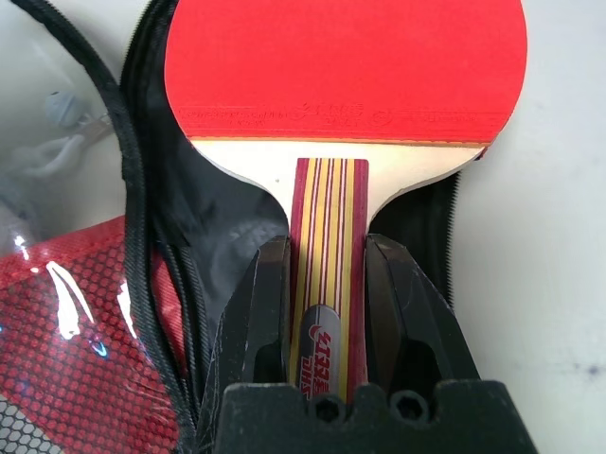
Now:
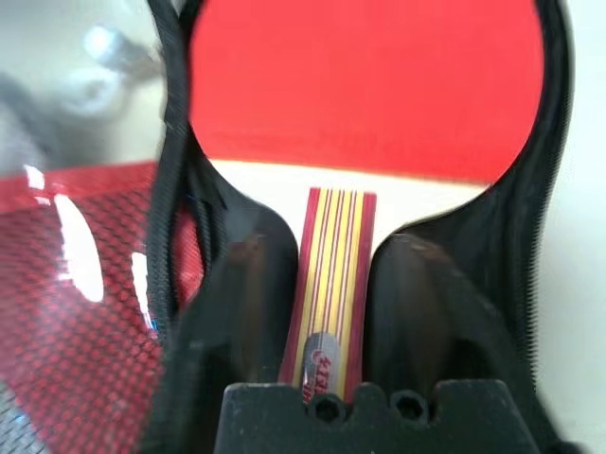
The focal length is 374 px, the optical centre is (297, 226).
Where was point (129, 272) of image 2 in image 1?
[119, 315]
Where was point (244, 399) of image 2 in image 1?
on the gripper
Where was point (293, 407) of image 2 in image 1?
on the gripper
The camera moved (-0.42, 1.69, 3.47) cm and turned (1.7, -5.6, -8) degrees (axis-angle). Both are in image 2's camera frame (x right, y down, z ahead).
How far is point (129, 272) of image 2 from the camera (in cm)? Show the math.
Same point in image 1: (119, 315)
Lens distortion: small
With the camera's turn undone = (119, 315) rotated by (-1.7, 5.6, 8) degrees = (150, 300)
Parallax in y = 300 - 272 = 28 px
Pixels from centre = 300 - 226 = 74 px
Depth = (focal length × move down - pixels from centre × move ahead) / parallax = (374 × 1.69 - 74 × 3.47) / 28 = (632.06 - 256.78) / 28 = 375.28 / 28 = 13.4 cm
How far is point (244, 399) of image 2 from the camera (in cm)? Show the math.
Same point in image 1: it moves with the camera, so can't triangulate
Estimated depth ≈ 6.1 cm
